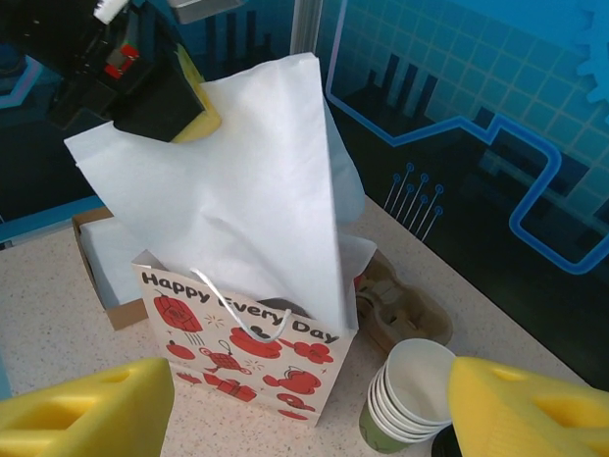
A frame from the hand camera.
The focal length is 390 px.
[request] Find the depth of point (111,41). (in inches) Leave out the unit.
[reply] 7.5
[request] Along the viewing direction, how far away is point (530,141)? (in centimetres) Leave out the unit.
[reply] 55.5
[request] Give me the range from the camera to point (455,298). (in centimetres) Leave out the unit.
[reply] 69.3
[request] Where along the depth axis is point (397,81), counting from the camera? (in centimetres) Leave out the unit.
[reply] 69.9
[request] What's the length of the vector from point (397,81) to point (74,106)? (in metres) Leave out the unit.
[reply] 0.608
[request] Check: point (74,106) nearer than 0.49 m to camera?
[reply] Yes.
